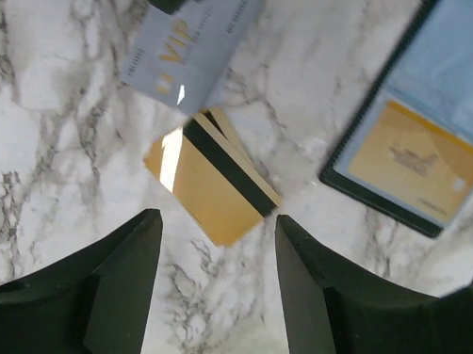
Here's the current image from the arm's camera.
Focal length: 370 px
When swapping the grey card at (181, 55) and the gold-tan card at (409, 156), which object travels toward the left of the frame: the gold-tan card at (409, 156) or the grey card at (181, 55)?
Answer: the gold-tan card
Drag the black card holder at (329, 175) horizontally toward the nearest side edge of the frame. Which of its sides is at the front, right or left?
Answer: right
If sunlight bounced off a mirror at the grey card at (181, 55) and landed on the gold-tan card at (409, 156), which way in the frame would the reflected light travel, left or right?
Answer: right
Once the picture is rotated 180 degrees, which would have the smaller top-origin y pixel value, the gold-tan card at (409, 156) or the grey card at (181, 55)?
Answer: the gold-tan card
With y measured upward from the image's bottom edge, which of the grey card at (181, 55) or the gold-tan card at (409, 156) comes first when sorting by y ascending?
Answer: the gold-tan card
